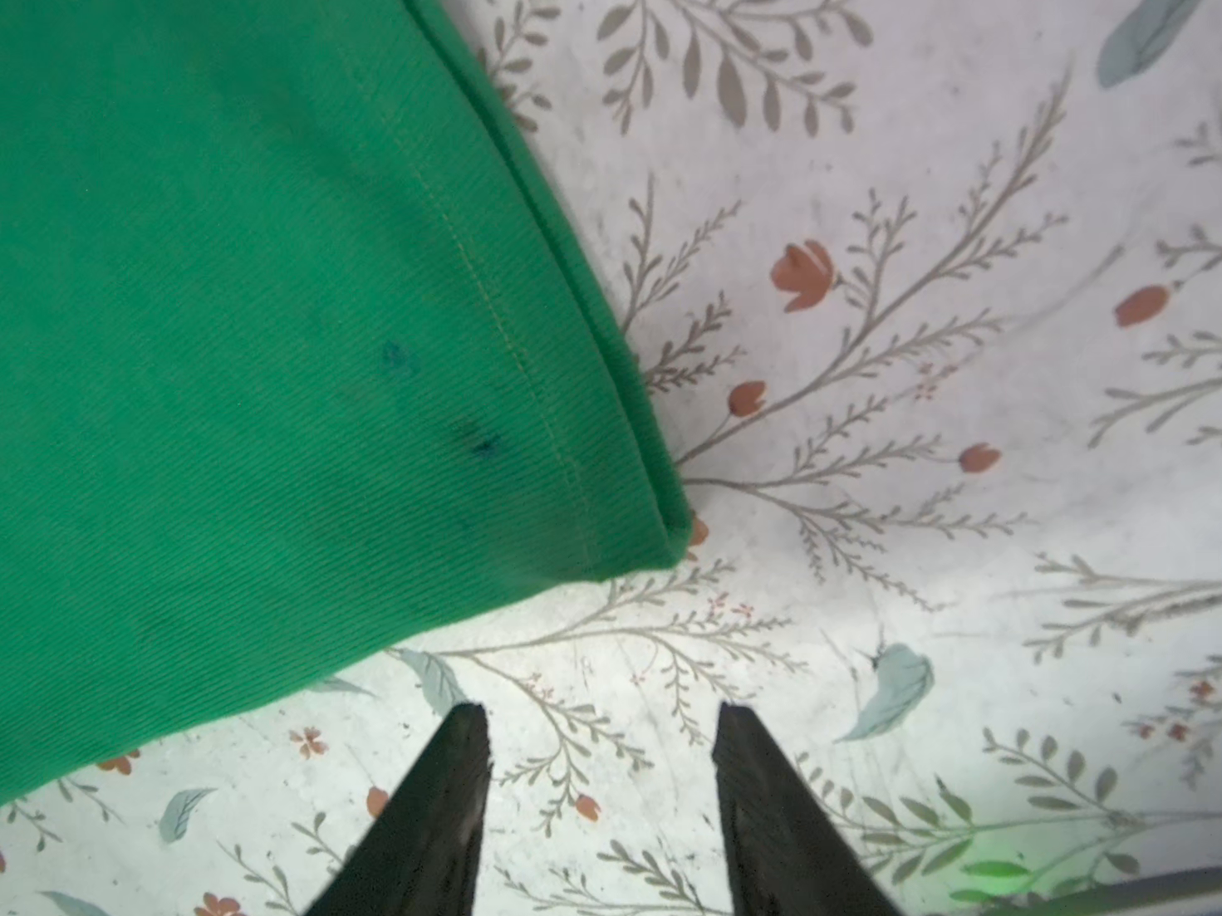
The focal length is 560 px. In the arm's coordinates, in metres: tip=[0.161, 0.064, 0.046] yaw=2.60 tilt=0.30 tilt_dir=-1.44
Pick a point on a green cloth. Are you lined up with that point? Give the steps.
Green cloth: pixel (228, 400)
Where the gripper would land: (628, 608)
Error right in the picture ≈ -0.089 m
Error up in the picture ≈ 0.046 m
Picture right, in the arm's axes = (cos(yaw), sin(yaw)) = (cos(2.60), sin(2.60)) = (-0.857, 0.516)
Picture up, in the arm's axes = (-sin(yaw), cos(yaw)) = (-0.516, -0.857)
Move = error right · picture right + error up · picture up = -0.089 · (-0.857, 0.516) + 0.046 · (-0.516, -0.857) = (0.053, -0.085) m
Target = tip + move = (0.161, 0.064) + (0.053, -0.085) = (0.214, -0.021) m
Distance to move = √(0.053² + (-0.085)²) = 0.100 m
Lined up (within 0.02 m)? 0.100 ≥ 0.02, so no
